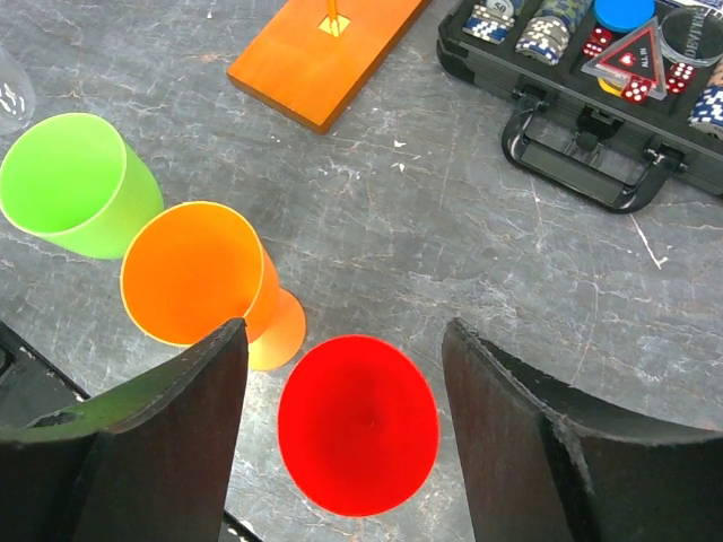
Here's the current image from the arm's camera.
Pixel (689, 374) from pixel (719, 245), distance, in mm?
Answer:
118
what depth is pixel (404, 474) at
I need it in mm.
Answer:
241
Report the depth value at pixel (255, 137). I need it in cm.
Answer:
48.4
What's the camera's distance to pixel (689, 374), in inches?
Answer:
15.5
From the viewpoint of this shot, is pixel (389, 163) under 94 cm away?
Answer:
yep
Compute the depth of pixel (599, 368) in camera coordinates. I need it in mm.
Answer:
400
